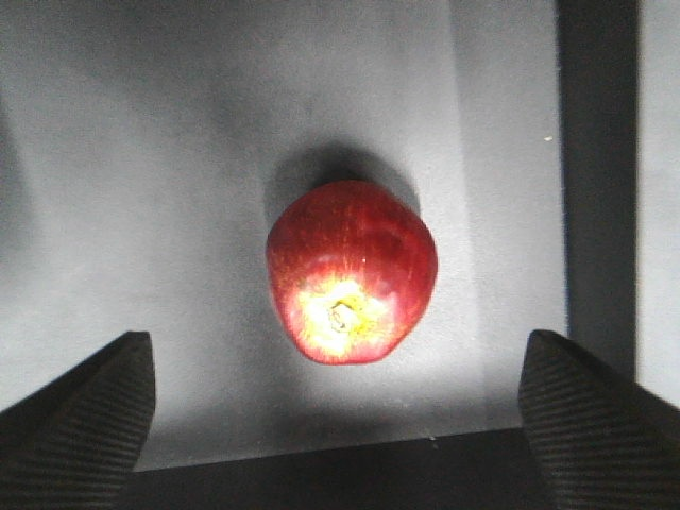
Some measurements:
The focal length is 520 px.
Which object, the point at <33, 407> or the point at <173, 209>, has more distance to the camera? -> The point at <173, 209>.
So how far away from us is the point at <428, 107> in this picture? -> 24 centimeters.
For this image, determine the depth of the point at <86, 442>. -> 9 centimeters.
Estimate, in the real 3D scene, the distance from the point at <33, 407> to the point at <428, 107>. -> 20 centimeters.
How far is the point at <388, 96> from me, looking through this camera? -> 24 centimeters.
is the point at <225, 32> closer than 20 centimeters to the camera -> No.
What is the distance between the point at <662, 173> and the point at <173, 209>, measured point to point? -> 21 centimeters.
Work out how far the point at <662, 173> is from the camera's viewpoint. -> 19 centimeters.
